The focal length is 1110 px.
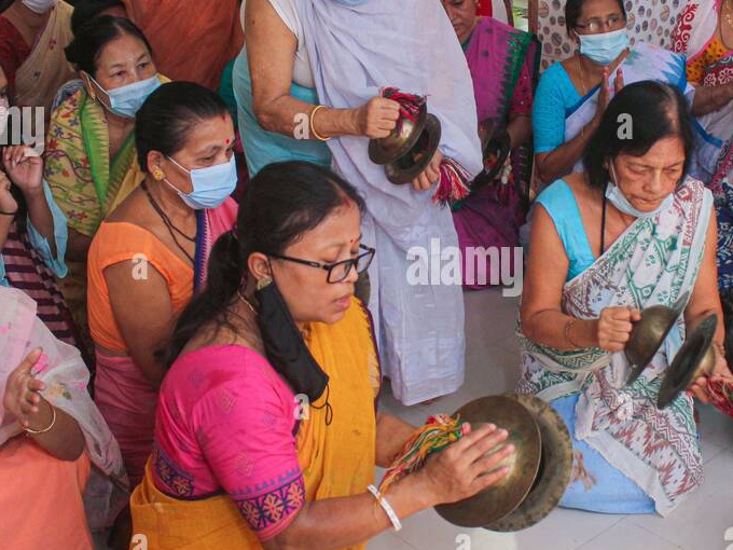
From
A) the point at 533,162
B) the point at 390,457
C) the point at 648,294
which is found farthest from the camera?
the point at 533,162

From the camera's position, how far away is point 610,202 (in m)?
3.20

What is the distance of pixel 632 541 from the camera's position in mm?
3150

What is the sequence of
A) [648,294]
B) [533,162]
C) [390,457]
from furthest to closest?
[533,162], [648,294], [390,457]

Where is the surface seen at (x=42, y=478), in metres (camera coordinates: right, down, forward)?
(-0.83, 0.52, 2.90)

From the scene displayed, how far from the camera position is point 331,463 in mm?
2461

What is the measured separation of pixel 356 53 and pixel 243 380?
1.65 meters

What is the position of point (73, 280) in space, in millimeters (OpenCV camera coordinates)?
(-1008, 23, 3939)

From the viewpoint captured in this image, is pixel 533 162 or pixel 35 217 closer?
pixel 35 217

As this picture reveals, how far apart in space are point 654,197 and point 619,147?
17cm

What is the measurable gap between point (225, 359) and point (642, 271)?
147 centimetres

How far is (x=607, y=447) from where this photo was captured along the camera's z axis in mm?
3290

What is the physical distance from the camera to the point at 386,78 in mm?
3640

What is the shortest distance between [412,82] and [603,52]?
0.91m

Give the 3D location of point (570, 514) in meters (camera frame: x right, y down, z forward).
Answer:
(0.62, 0.73, 3.30)

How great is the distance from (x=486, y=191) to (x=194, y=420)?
2972 mm

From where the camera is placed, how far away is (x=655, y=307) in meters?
2.76

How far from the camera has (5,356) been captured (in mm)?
2925

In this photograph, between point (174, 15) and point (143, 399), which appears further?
point (174, 15)

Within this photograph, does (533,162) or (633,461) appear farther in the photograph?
(533,162)

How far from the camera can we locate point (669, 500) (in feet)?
10.7

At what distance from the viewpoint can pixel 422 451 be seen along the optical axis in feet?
7.54

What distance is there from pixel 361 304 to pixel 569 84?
177cm
